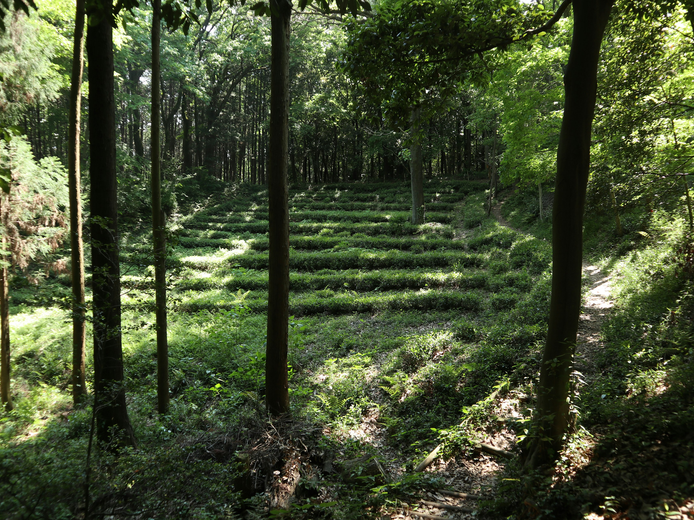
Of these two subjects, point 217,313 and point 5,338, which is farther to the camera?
point 217,313

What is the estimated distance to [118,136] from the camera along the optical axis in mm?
35823

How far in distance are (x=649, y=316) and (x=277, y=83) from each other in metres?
6.95

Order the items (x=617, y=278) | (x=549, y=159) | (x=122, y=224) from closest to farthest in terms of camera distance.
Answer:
(x=122, y=224)
(x=617, y=278)
(x=549, y=159)

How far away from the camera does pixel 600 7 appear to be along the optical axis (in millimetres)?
3581

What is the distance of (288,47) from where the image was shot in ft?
16.6

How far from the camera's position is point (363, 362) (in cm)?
836

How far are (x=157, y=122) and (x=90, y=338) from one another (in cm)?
521

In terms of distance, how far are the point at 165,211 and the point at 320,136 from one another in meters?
16.5

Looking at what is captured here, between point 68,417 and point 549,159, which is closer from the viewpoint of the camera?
point 68,417

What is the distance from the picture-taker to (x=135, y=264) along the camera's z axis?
5.45 meters

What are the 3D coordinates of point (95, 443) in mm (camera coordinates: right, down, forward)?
(-3161, 2302, 4798)

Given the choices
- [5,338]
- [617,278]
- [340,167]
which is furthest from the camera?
[340,167]

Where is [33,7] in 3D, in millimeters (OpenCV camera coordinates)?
(-2278, -1840, 2771)

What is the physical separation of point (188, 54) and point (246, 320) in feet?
79.2

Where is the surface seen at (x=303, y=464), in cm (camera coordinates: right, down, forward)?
(-54, 250, 474)

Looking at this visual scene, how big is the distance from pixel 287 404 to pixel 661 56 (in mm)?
8320

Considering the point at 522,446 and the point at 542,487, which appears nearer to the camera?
the point at 542,487

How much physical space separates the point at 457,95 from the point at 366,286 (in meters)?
8.91

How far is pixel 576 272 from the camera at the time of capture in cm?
387

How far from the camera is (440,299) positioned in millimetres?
12056

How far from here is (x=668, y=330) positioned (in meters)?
5.73

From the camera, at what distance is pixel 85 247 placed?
989 centimetres
